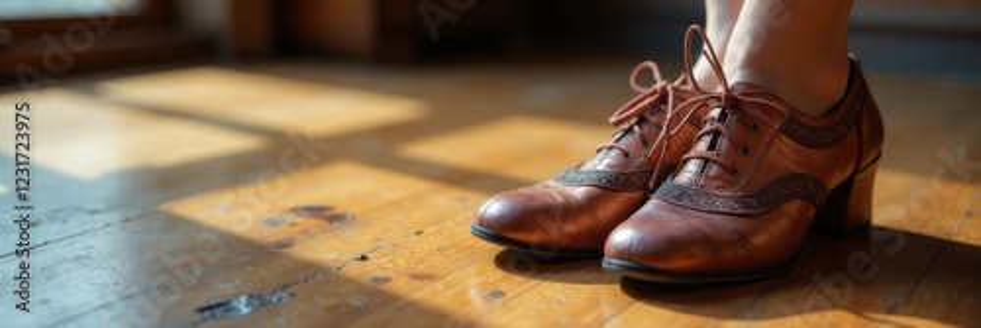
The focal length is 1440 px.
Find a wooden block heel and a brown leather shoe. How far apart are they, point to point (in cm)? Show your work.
Wooden block heel: pixel (848, 205), depth ≈ 106.8 cm
Brown leather shoe: pixel (754, 189), depth ≈ 97.8 cm
Difference across the image ≈ 8.7 cm
Depth difference = 106.8 - 97.8 = 9.0 cm
Straight-line distance = sqrt(difference across the image^2 + depth difference^2) = sqrt(8.7^2 + 9.0^2) = 12.5 cm
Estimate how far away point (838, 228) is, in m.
1.077
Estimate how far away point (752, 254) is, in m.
0.952
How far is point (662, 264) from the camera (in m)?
0.924
